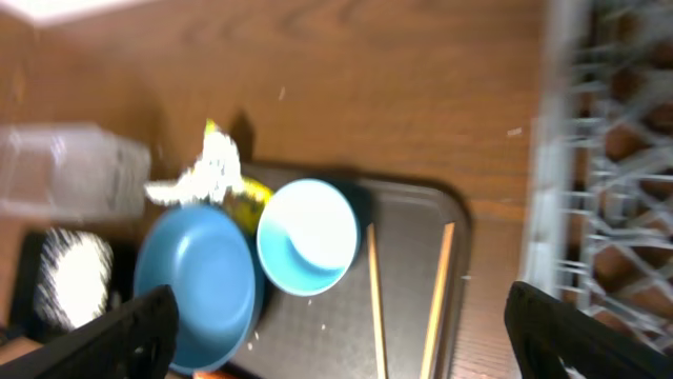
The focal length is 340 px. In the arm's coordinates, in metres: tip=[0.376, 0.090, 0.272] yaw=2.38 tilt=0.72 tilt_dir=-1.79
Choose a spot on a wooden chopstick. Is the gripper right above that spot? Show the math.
Wooden chopstick: at (445, 253)
Where the gripper would land: (448, 266)
Offset right in the image ≈ -0.003 m
Offset up in the image ≈ 0.013 m
Image right, in the arm's axes = (cos(yaw), sin(yaw)) = (cos(2.38), sin(2.38)) = (-0.724, 0.690)
Image up, in the arm's axes = (-sin(yaw), cos(yaw)) = (-0.690, -0.724)
Move = offset right × image right + offset up × image up = -0.003 × (-0.724, 0.690) + 0.013 × (-0.690, -0.724) = (-0.007, -0.011) m
New position = tip + move = (0.376, 0.090) + (-0.007, -0.011) = (0.369, 0.079) m
Length of the move = √((-0.007)² + (-0.011)²) = 0.013 m
Lined up (within 0.02 m)? 0.013 < 0.02, so yes
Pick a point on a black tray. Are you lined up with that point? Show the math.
Black tray: at (300, 351)
Where the gripper would land: (448, 266)
Offset right in the image ≈ -0.174 m
Offset up in the image ≈ -0.103 m
Image right, in the arm's axes = (cos(yaw), sin(yaw)) = (cos(2.38), sin(2.38)) = (-0.724, 0.690)
Image up, in the arm's axes = (-sin(yaw), cos(yaw)) = (-0.690, -0.724)
Move = offset right × image right + offset up × image up = -0.174 × (-0.724, 0.690) + (-0.103) × (-0.690, -0.724) = (0.197, -0.045) m
New position = tip + move = (0.376, 0.090) + (0.197, -0.045) = (0.573, 0.045) m
Length of the move = √(0.197² + (-0.045)²) = 0.202 m
Lined up (within 0.02 m)? 0.202 ≥ 0.02, so no
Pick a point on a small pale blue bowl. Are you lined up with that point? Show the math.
Small pale blue bowl: at (309, 231)
Where the gripper would land: (448, 266)
Offset right in the image ≈ -0.158 m
Offset up in the image ≈ 0.038 m
Image right, in the arm's axes = (cos(yaw), sin(yaw)) = (cos(2.38), sin(2.38)) = (-0.724, 0.690)
Image up, in the arm's axes = (-sin(yaw), cos(yaw)) = (-0.690, -0.724)
Move = offset right × image right + offset up × image up = -0.158 × (-0.724, 0.690) + 0.038 × (-0.690, -0.724) = (0.088, -0.137) m
New position = tip + move = (0.376, 0.090) + (0.088, -0.137) = (0.464, -0.047) m
Length of the move = √(0.088² + (-0.137)²) = 0.163 m
Lined up (within 0.02 m)? 0.163 ≥ 0.02, so no
